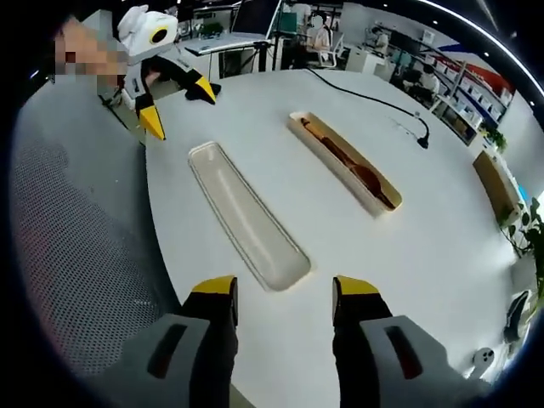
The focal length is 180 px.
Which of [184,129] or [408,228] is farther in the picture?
[184,129]

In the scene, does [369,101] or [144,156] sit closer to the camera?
[144,156]

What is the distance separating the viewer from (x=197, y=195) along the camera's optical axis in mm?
220

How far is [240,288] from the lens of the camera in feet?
0.535

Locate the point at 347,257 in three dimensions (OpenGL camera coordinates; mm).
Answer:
(78, -68, -190)

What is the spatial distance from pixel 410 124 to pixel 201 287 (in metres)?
0.660

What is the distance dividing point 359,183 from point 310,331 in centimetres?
19.1

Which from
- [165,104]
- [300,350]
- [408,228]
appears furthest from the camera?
[165,104]

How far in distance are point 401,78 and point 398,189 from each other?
4.423 metres

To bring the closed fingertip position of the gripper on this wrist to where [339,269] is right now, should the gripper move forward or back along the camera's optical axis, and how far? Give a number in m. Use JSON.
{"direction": "forward", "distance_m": 0.054}

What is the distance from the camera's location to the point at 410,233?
0.701 feet

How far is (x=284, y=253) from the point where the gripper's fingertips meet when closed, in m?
0.060

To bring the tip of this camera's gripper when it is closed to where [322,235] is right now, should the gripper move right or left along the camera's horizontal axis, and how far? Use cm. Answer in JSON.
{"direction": "right", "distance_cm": 3.9}

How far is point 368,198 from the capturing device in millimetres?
221

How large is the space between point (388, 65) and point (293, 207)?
14.631 ft

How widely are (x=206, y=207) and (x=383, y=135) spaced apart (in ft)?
1.311

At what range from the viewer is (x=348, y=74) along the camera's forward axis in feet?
2.219

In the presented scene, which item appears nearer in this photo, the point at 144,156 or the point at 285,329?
the point at 285,329

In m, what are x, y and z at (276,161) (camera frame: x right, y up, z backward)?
(-0.005, 0.056, -0.266)

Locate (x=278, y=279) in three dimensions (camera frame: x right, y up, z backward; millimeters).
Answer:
(-2, -82, -171)

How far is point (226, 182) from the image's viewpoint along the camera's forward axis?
0.774ft

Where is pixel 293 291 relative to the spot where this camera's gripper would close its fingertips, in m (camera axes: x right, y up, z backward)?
(0.003, -0.038, -0.038)

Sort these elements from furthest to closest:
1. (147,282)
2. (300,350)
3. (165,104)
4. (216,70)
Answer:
(216,70) → (165,104) → (147,282) → (300,350)

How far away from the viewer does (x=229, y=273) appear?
0.170m

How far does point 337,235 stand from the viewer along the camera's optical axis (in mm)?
206

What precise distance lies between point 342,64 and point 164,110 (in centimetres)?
376.2

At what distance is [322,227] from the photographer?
0.210 m
